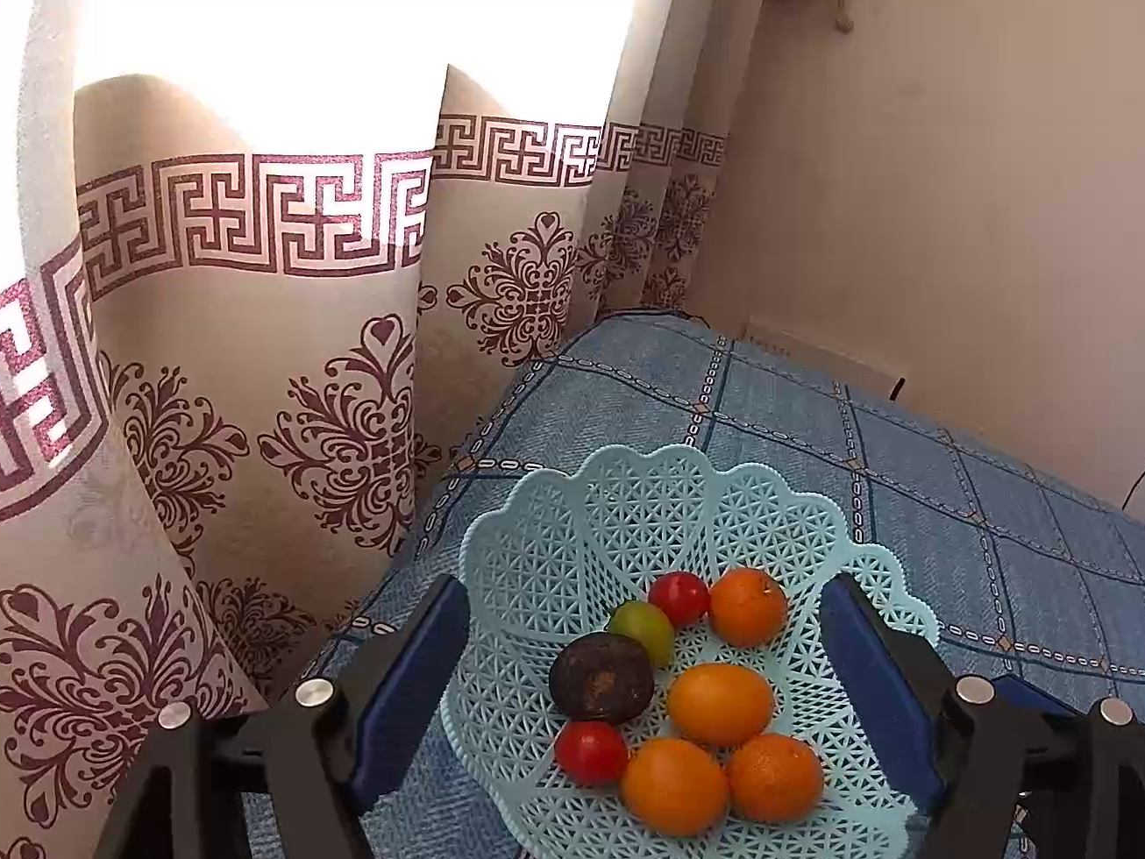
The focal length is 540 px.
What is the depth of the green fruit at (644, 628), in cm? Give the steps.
Physical span ≈ 3.1 cm
Endpoints: (618, 607), (673, 651)
Apparent span = √((673 − 618)² + (651 − 607)²) = 70 px
Distance from the camera = focal length × physical span ÷ apparent span = 540 × 3.1 ÷ 70 = 23.9 cm
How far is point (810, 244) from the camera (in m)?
1.150
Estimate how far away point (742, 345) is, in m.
0.549
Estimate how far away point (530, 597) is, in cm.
22.8
